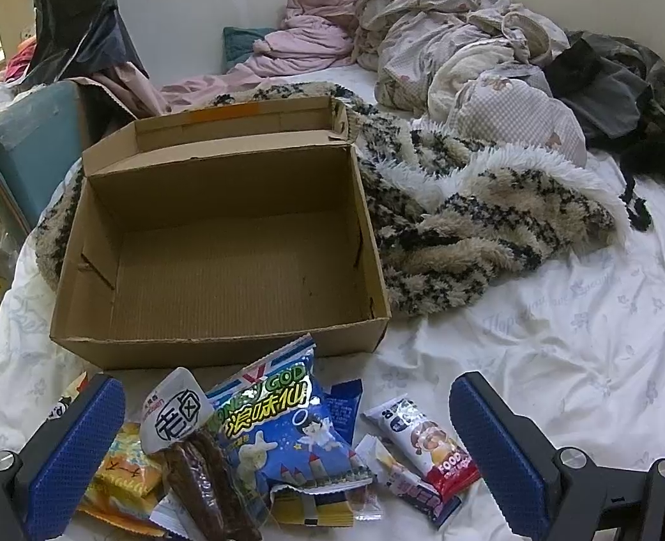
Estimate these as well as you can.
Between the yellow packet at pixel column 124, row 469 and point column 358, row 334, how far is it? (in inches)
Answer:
8.2 in
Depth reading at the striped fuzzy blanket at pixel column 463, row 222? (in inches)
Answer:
15.3 in
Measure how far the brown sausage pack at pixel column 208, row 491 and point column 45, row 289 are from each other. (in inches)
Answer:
15.7 in
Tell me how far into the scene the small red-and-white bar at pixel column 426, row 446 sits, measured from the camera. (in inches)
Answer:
10.6 in
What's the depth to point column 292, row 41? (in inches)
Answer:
54.3 in
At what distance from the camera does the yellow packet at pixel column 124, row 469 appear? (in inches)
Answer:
9.0 in
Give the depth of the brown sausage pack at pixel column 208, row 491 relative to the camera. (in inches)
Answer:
8.6 in
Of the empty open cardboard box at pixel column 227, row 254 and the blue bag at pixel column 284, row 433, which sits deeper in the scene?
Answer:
The empty open cardboard box
